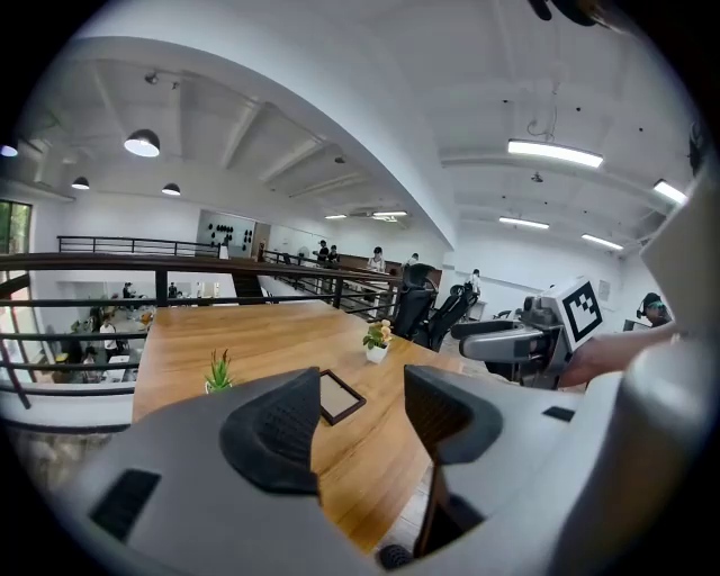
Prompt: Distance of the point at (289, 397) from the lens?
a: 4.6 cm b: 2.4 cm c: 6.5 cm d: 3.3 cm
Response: c

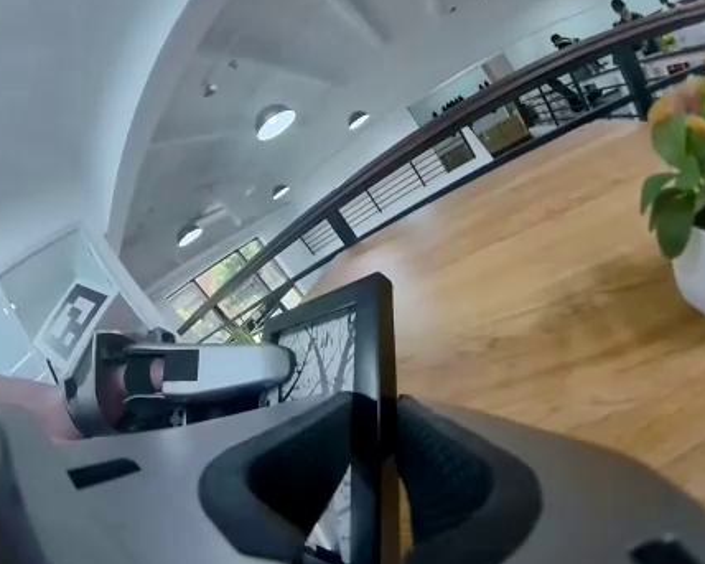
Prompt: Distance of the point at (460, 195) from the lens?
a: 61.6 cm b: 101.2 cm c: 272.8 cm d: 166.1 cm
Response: a

